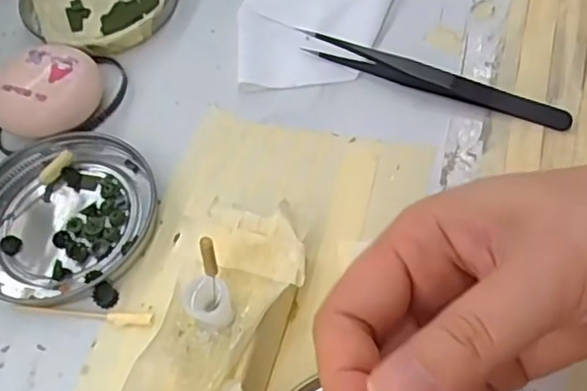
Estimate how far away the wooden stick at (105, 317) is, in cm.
24.8
